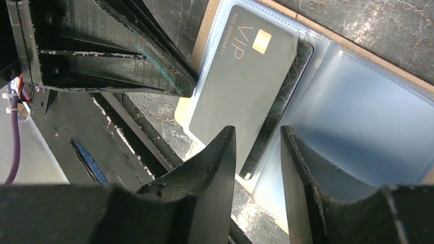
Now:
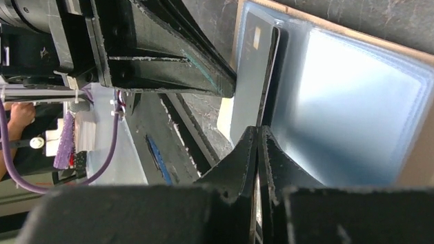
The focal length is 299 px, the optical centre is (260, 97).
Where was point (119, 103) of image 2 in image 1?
[20, 98]
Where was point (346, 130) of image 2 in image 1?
[369, 149]
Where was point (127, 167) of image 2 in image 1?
[38, 176]
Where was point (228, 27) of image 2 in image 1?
[200, 23]
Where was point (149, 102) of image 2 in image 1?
[73, 101]
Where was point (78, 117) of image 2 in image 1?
out of view
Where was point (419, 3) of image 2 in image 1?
out of view
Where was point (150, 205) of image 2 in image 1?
on the gripper
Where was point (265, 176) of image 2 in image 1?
on the gripper
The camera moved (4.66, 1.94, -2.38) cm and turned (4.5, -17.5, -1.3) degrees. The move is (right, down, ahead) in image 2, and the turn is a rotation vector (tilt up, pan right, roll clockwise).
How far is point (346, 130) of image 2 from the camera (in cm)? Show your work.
Match in image 1: (369, 149)
Lens distortion: small
Corrected for the turn = (369, 149) rotated by (-4.5, 17.5, 1.3) degrees = (492, 190)
Shift in x = 492 - 346 = 146 px
Pixels from centre = 492 - 260 = 232 px
Depth = (focal length · move right - pixels from centre · move ahead) / shift = (299 · 4.66 - 232 · (-2.38)) / 146 = (1393.34 - (-552.16)) / 146 = 1945.5 / 146 = 13.3 cm
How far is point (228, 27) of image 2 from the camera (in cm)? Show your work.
Match in image 1: (200, 23)
Lens distortion: small
Corrected for the turn = (200, 23) rotated by (-4.5, 17.5, 1.3) degrees = (294, 48)
Shift in x = 294 - 228 = 66 px
Pixels from centre = 294 - 260 = 34 px
Depth = (focal length · move right - pixels from centre · move ahead) / shift = (299 · 4.66 - 34 · (-2.38)) / 66 = (1393.34 - (-80.92)) / 66 = 1474.26 / 66 = 22.3 cm
